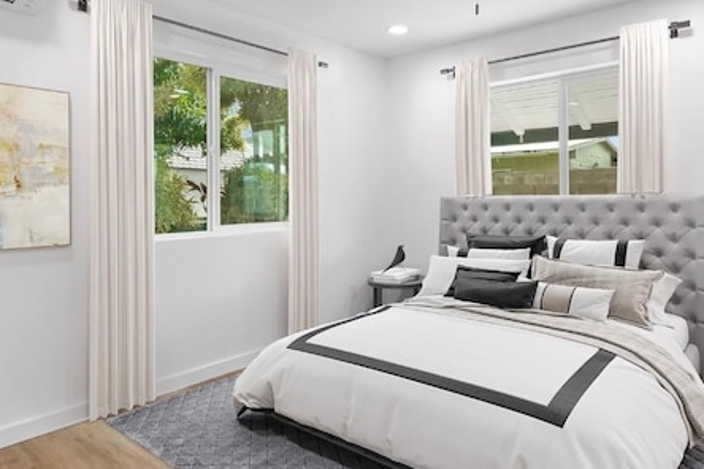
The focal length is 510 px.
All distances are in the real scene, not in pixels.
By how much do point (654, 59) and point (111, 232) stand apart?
360cm

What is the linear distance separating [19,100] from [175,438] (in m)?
1.94

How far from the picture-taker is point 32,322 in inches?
116

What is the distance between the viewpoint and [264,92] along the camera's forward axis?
13.5 ft

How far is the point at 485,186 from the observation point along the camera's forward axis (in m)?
4.16

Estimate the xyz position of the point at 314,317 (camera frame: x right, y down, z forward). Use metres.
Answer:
(-0.29, 0.66, 4.22)

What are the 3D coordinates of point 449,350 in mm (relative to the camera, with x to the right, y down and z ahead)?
(453, 531, 2361)

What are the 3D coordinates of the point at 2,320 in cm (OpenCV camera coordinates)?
(-180, 44, 284)

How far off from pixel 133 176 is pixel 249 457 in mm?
1723

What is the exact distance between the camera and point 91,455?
2720 millimetres

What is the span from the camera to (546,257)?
11.4ft

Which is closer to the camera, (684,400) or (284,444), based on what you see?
(684,400)

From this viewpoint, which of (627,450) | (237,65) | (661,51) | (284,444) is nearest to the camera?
(627,450)

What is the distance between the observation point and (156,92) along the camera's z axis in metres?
3.50

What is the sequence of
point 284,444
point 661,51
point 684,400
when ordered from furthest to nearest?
point 661,51
point 284,444
point 684,400

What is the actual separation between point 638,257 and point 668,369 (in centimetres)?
117

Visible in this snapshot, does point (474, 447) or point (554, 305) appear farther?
point (554, 305)

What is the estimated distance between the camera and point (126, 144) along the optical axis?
3.10 metres

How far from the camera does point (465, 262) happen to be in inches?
140

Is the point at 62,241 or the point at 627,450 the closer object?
the point at 627,450

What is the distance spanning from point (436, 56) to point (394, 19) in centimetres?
84

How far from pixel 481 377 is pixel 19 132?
103 inches

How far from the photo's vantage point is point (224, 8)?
12.0ft
